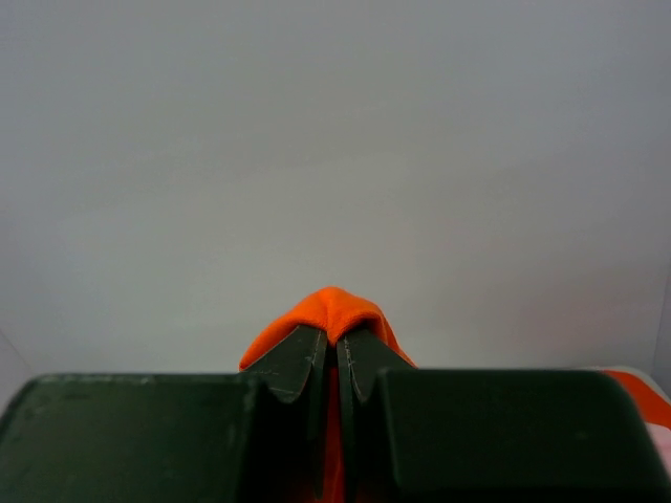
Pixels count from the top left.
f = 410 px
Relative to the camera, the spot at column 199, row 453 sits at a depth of 3.4 cm.
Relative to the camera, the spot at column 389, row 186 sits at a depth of 60.3 cm.
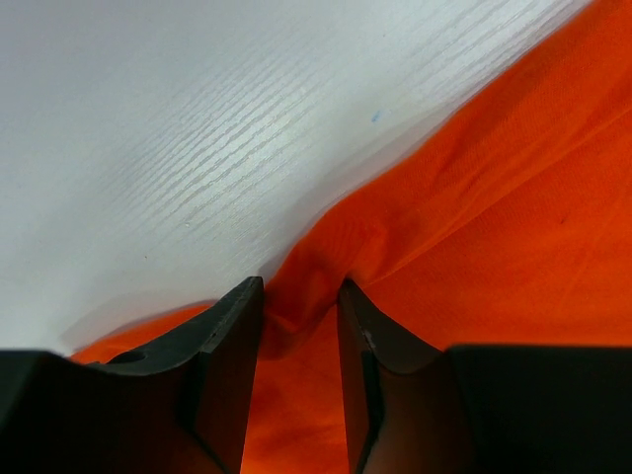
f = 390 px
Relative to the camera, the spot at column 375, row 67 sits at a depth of 13.0 cm.
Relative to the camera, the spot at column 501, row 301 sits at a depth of 14.8 cm.
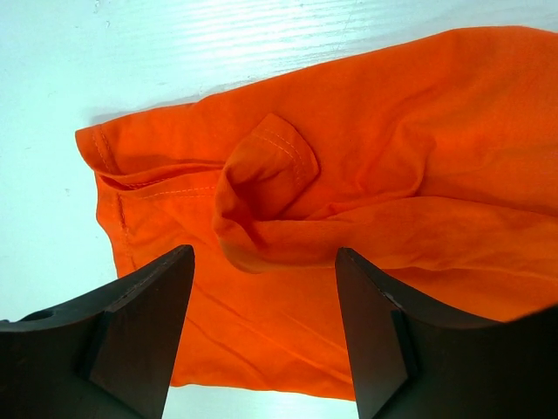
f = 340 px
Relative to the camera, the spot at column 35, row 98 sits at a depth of 23.7 cm.
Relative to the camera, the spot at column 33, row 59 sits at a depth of 22.8 cm.
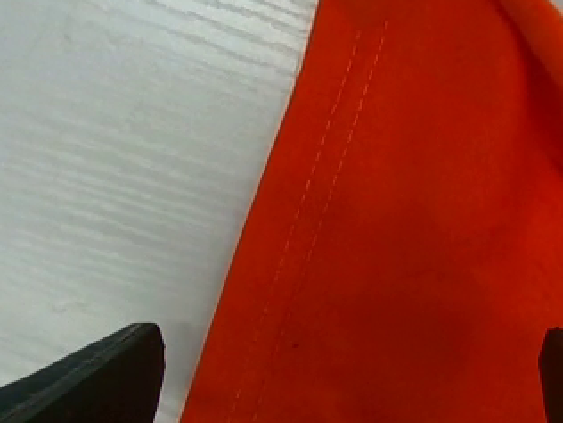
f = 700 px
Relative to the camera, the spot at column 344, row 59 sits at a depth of 16.7 cm.
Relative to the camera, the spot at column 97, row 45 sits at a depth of 16.9 cm.
